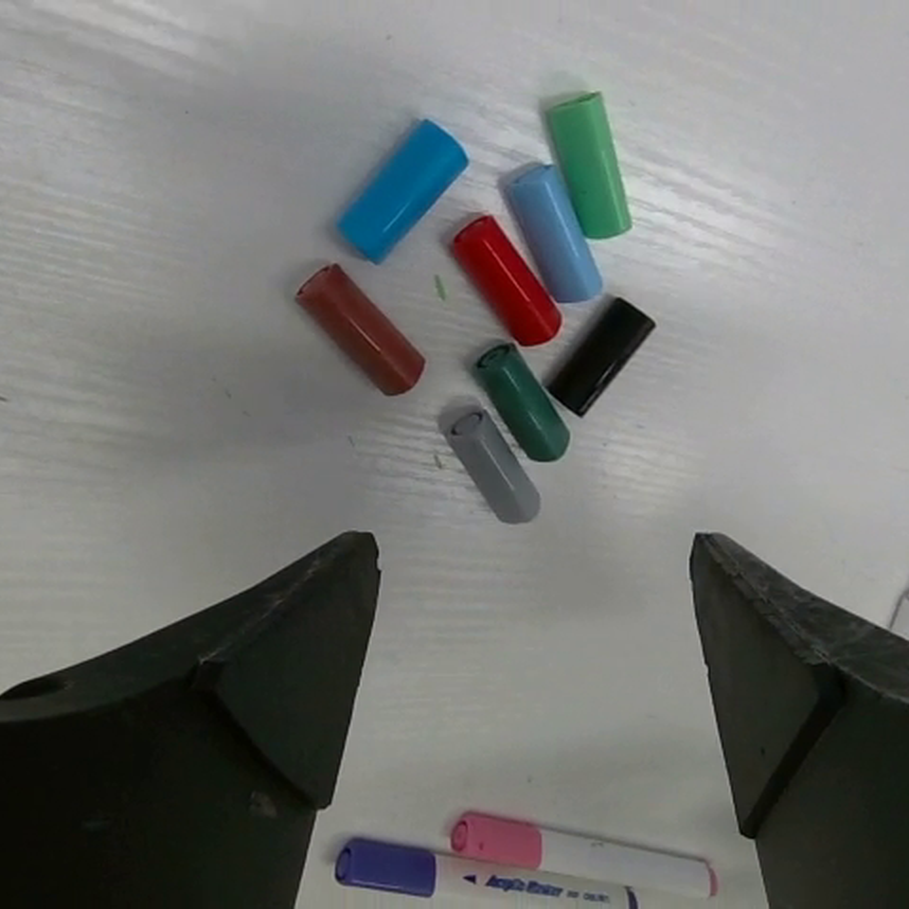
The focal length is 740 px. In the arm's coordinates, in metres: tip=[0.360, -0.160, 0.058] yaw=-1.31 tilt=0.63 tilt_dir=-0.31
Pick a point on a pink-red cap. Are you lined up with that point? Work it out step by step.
Pink-red cap: at (483, 837)
Spot straight below the gripper: (476, 474)
Gap right in the picture ≈ -0.002 m
Gap up in the picture ≈ -0.128 m
Picture right, in the arm's axes = (cos(yaw), sin(yaw)) = (cos(-1.31), sin(-1.31)) = (0.258, -0.966)
Picture up, in the arm's axes = (-sin(yaw), cos(yaw)) = (0.966, 0.258)
Move = gap right × picture right + gap up × picture up = -0.002 × (0.258, -0.966) + (-0.128) × (0.966, 0.258) = (-0.124, -0.031) m
Goal = tip + move = (0.360, -0.160) + (-0.124, -0.031) = (0.236, -0.191) m
Distance to move = √((-0.124)² + (-0.031)²) = 0.128 m
Lined up (within 0.02 m)? 0.128 ≥ 0.02, so no
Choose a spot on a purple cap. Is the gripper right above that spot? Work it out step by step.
Purple cap: at (374, 866)
Spot straight below the gripper: (476, 474)
Gap right in the picture ≈ -0.037 m
Gap up in the picture ≈ -0.124 m
Picture right, in the arm's axes = (cos(yaw), sin(yaw)) = (cos(-1.31), sin(-1.31)) = (0.258, -0.966)
Picture up, in the arm's axes = (-sin(yaw), cos(yaw)) = (0.966, 0.258)
Move = gap right × picture right + gap up × picture up = -0.037 × (0.258, -0.966) + (-0.124) × (0.966, 0.258) = (-0.129, 0.004) m
Goal = tip + move = (0.360, -0.160) + (-0.129, 0.004) = (0.231, -0.156) m
Distance to move = √((-0.129)² + 0.004²) = 0.129 m
Lined up (within 0.02 m)? 0.129 ≥ 0.02, so no
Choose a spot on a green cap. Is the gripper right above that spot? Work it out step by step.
Green cap: at (580, 127)
Spot straight below the gripper: (476, 474)
Gap right in the picture ≈ 0.025 m
Gap up in the picture ≈ 0.079 m
Picture right, in the arm's axes = (cos(yaw), sin(yaw)) = (cos(-1.31), sin(-1.31)) = (0.258, -0.966)
Picture up, in the arm's axes = (-sin(yaw), cos(yaw)) = (0.966, 0.258)
Move = gap right × picture right + gap up × picture up = 0.025 × (0.258, -0.966) + 0.079 × (0.966, 0.258) = (0.083, -0.004) m
Goal = tip + move = (0.360, -0.160) + (0.083, -0.004) = (0.443, -0.164) m
Distance to move = √(0.083² + (-0.004)²) = 0.083 m
Lined up (within 0.02 m)? 0.083 ≥ 0.02, so no
